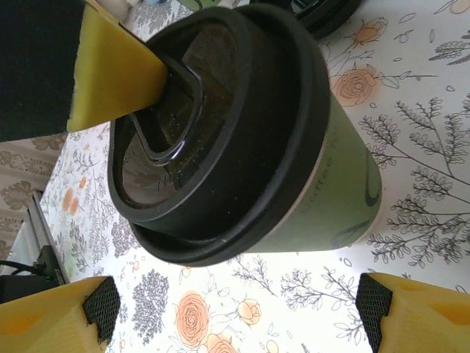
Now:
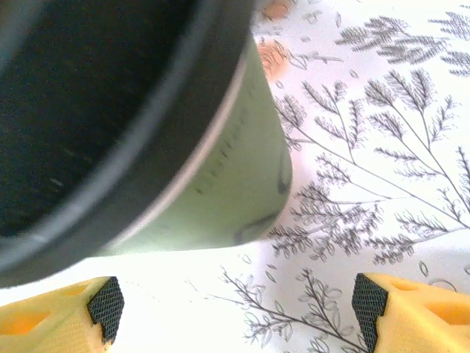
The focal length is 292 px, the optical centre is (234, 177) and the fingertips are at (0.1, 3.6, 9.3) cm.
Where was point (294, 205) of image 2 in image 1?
[391, 216]
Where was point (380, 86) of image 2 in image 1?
out of view
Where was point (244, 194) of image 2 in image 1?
[335, 209]
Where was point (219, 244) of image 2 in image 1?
[321, 249]
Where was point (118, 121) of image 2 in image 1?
[261, 183]
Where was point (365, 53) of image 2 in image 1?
[462, 65]
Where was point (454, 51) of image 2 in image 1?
out of view
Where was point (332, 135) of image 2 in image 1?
[427, 150]
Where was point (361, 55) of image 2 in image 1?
[458, 68]
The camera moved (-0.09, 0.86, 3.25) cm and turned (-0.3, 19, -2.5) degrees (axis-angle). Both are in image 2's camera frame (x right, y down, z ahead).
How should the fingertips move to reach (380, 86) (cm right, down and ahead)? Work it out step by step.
Match in image 1: out of view, so can't triangulate
Estimated depth ≈ 13.7 cm
Right of the camera = (x − centre x) × depth / focal length = (380 − 234) × 13.7 / 292 = 6.8 cm
Down from the camera = (y − centre y) × depth / focal length = (86 − 177) × 13.7 / 292 = -4.3 cm
From the fingertips = (right, down, depth) − fingertips = (6.8, -4.3, 13.7) − (0.1, 3.6, 9.3) = (6.7, -7.9, 4.4) cm
Between the fingers? no
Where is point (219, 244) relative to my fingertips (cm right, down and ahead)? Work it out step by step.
Match in image 1: (321, 249)
Lens distortion: small
With the camera's turn undone = (321, 249) rotated by (0.3, -19, 2.5) degrees = (219, 246)
Parallax in y = 246 − 244 = 2 px, too small to triangulate
Estimated depth ≈ 9.8 cm
Right of the camera = (x − centre x) × depth / focal length = (219 − 234) × 9.8 / 292 = -0.5 cm
Down from the camera = (y − centre y) × depth / focal length = (244 − 177) × 9.8 / 292 = 2.2 cm
From the fingertips = (right, down, depth) − fingertips = (-0.5, 2.2, 9.8) − (0.1, 3.6, 9.3) = (-0.6, -1.4, 0.5) cm
Between the fingers? maybe
